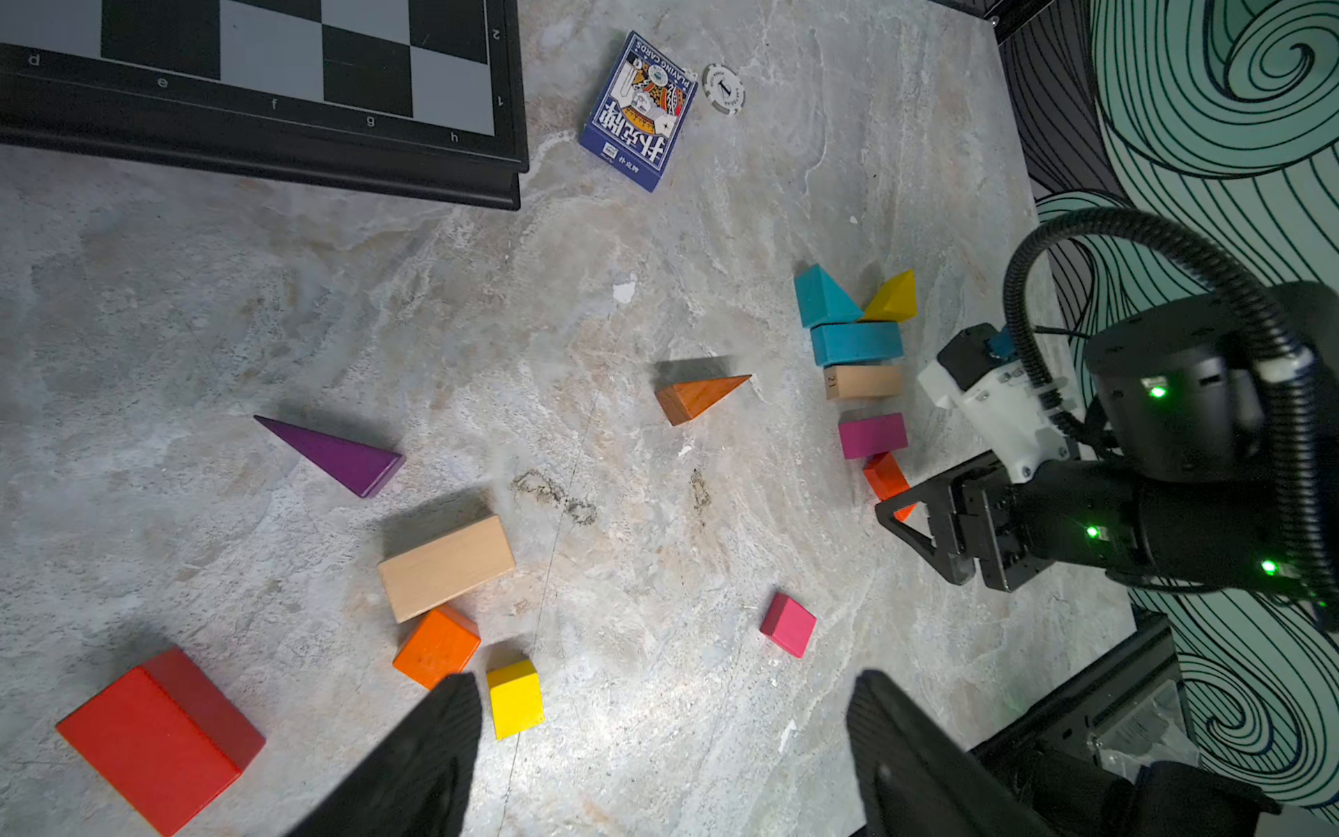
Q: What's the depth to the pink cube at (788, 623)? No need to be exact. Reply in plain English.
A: I'd estimate 33 centimeters.
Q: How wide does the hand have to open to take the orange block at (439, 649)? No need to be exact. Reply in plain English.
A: Something like 3 centimeters.
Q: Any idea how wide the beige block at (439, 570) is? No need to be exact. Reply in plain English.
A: Looks like 3 centimeters.
